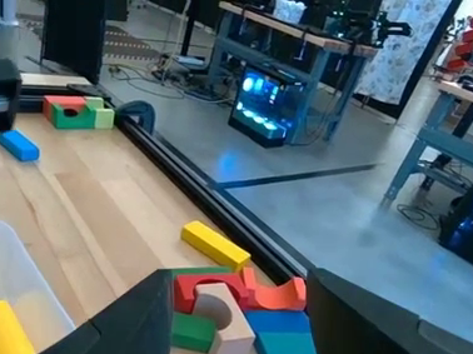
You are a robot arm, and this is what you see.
I need the yellow bar seen at (3, 344) at the green block seen at (192, 327). Do I move it left or right in the picture?
[1] right
[2] left

1

Would the fingertips stop short of the yellow bar seen at (3, 344) with the gripper advancing 80 millimeters?
[1] No
[2] Yes

2

